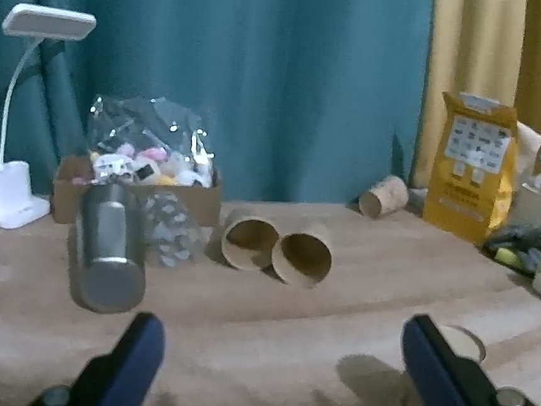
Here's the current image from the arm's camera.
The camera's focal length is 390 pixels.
Photographed from the same distance, which would take up fewer pixels in the image, the yellow pouch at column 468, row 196 or the paper cup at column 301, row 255? Answer: The paper cup
Suppose you set the yellow pouch and the paper cup one over the other. Which one could be fully concealed beneath the other, the paper cup or the yellow pouch? Answer: The paper cup
Is the yellow pouch most distant from the left or right edge of the photo? Answer: Left
To push the paper cup toward the yellow pouch, should I put my hand on the right or left side of the paper cup, as seen from the camera? Answer: Left
